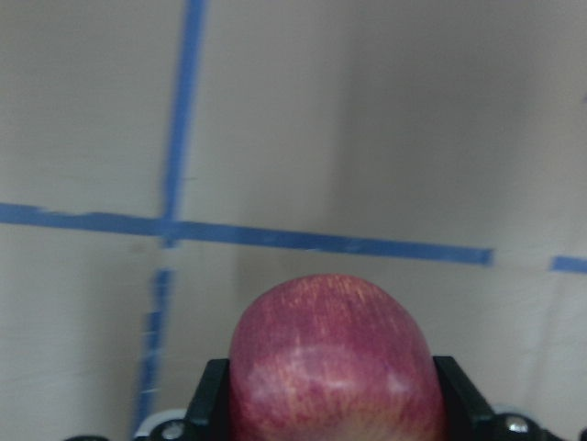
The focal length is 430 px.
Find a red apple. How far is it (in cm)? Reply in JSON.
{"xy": [333, 365], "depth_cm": 13.1}
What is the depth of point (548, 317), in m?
0.28
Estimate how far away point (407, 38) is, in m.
0.24
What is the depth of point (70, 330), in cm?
22.7
